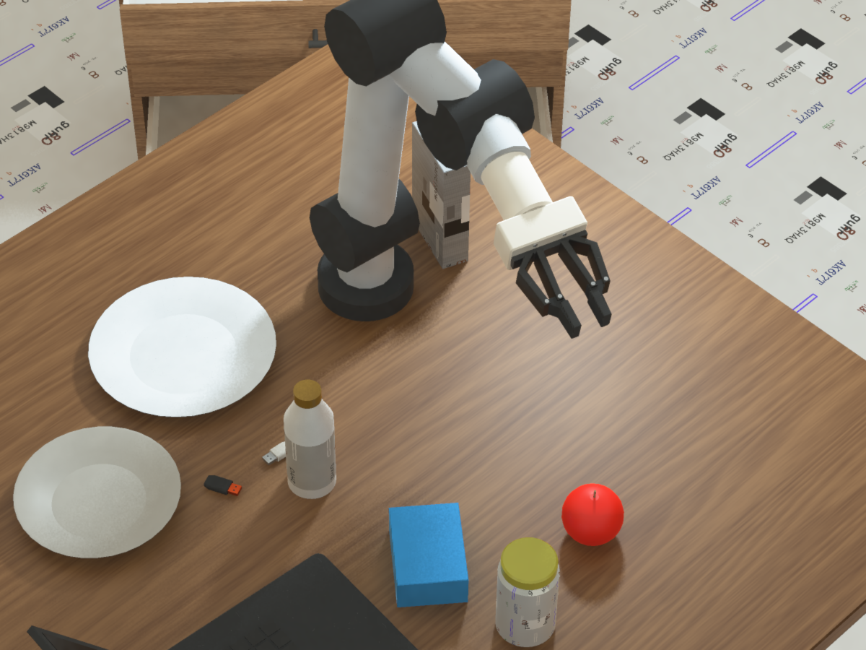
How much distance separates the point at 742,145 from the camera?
4.016m

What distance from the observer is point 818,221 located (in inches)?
153.25

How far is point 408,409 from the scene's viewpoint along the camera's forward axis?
8.651ft

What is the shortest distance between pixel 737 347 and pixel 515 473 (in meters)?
0.326

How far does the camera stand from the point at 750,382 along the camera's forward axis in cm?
266.8

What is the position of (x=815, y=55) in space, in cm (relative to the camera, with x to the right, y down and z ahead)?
(69.4, -48.9, 417.8)

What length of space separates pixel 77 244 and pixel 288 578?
0.579 m

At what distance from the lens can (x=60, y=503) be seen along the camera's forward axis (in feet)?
8.325

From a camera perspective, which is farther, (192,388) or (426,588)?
(192,388)

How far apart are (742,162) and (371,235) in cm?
149.2

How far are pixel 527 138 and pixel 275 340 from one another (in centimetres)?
47.6

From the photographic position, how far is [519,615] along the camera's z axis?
237.3 centimetres

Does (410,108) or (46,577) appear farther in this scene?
(410,108)

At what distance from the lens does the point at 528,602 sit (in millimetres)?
2353

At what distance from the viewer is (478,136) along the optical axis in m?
2.434

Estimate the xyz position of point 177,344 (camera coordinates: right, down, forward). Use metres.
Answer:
(-0.299, 0.022, 2.697)

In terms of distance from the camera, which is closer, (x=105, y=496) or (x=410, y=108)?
(x=105, y=496)
